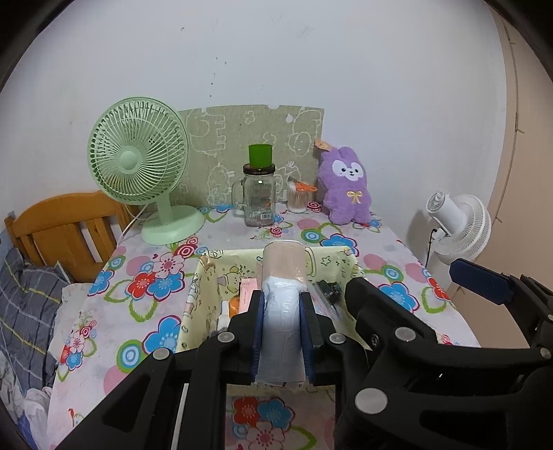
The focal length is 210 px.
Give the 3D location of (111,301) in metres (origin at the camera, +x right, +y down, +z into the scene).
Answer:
(-0.304, 0.107, 0.287)

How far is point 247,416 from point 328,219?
47.7 centimetres

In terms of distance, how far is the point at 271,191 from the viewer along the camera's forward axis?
47.2 cm

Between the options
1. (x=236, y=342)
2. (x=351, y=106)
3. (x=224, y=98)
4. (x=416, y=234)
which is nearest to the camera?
(x=236, y=342)

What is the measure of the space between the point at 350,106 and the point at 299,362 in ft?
2.061

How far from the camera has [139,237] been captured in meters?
0.454

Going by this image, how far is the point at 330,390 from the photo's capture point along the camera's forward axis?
0.663 feet

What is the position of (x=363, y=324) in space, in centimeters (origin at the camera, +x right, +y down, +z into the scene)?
(3.1, 3.0, 7.0)

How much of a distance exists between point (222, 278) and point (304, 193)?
339mm

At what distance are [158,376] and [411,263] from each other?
1.565 ft

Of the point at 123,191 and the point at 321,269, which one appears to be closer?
the point at 321,269

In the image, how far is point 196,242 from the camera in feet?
1.465

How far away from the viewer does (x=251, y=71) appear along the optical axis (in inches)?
16.10

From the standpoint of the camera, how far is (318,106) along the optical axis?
1.601ft

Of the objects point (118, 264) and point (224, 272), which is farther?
point (118, 264)

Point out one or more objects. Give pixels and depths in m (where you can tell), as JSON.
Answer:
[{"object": "green cardboard panel", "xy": [249, 138], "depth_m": 0.518}, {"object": "glass mug jar", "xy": [256, 197]}, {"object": "wooden bed headboard", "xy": [65, 224]}, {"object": "green cup", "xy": [259, 154], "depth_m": 0.421}, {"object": "mint green desk fan", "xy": [138, 155], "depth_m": 0.284}]

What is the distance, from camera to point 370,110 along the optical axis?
1.651ft

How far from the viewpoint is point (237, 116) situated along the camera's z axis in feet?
1.561
